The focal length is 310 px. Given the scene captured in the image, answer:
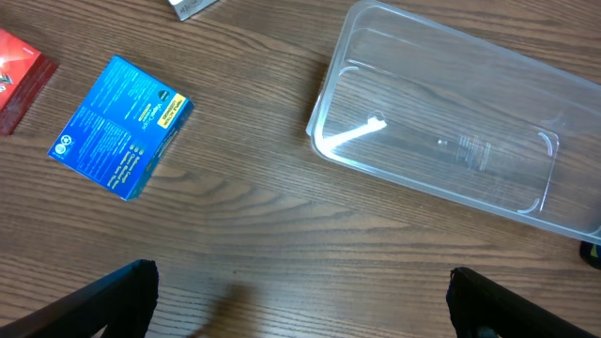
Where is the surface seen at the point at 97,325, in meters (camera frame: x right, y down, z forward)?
(-0.047, 0.036, 0.069)

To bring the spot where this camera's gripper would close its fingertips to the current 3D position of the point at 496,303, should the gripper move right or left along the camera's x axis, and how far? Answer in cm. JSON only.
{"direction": "right", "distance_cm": 4.8}

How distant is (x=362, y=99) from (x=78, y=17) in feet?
0.996

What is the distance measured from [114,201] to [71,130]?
0.076 meters

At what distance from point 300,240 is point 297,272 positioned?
3.5cm

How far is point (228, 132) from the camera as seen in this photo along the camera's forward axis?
1.051ft

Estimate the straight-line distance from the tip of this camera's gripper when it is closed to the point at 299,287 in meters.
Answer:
0.251

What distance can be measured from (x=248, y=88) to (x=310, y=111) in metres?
0.070

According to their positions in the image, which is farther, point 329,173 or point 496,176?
point 496,176

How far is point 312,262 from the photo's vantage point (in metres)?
0.330

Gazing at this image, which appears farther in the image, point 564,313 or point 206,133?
point 564,313

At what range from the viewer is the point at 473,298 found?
0.267ft

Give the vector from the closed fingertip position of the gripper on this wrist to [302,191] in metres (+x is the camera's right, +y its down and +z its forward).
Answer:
(0.003, -0.011, 0.234)

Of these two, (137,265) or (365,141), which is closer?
(137,265)

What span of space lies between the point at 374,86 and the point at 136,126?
0.811 feet

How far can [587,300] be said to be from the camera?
0.373 meters

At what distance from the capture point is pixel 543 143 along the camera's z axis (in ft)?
1.203

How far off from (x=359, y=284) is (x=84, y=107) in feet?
1.073

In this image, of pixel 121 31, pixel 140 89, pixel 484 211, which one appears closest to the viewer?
pixel 140 89

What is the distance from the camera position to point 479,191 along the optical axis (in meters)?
0.356

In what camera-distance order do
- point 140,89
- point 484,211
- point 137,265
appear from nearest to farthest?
point 137,265, point 140,89, point 484,211

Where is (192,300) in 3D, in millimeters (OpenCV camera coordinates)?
(-112, 136, 314)

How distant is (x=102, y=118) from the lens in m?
0.279

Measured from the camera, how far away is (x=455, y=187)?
352 millimetres

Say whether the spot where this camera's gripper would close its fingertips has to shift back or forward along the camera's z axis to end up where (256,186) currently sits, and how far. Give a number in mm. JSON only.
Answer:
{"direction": "forward", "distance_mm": 228}

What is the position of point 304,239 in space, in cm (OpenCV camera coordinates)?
(0.4, 7.5, 32.9)

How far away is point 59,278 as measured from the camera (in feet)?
0.978
